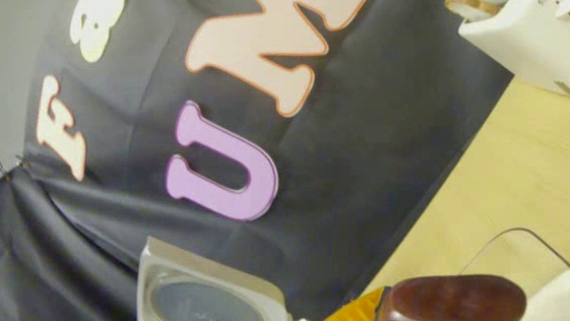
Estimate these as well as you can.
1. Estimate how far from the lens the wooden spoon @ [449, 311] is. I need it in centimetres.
5.8 centimetres
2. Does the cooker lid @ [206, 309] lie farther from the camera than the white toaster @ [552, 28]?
yes
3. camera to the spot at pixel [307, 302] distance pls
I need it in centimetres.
84.3 centimetres
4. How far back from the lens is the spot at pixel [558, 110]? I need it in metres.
0.327 metres
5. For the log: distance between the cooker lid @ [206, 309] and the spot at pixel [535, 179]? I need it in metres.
0.510 metres
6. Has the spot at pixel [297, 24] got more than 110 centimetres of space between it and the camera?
no
